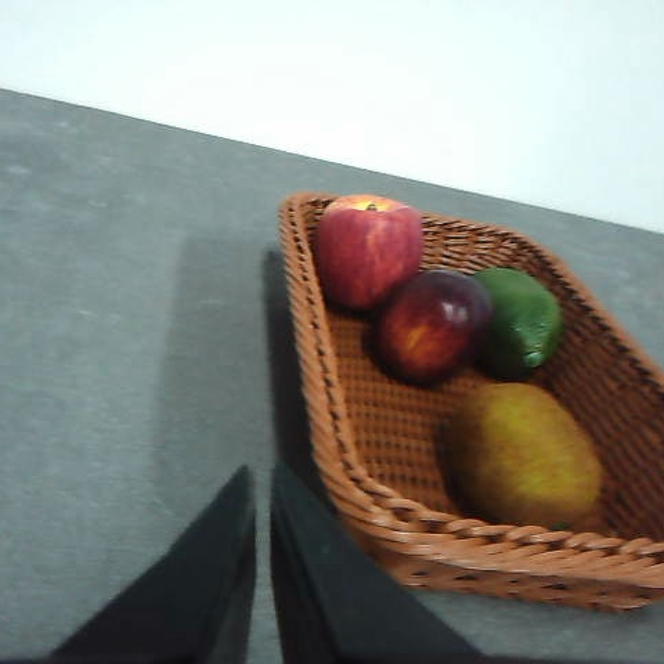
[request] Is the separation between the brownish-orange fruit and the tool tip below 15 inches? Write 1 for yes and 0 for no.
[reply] 1
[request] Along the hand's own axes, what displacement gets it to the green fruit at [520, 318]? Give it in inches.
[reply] right: 5.7, down: 1.8, forward: 9.1
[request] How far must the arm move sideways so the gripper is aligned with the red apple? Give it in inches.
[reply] right: 2.4
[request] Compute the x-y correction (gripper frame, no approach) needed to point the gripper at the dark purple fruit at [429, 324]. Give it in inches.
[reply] right: 3.4, down: 1.6
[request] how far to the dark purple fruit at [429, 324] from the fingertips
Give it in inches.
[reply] 8.9
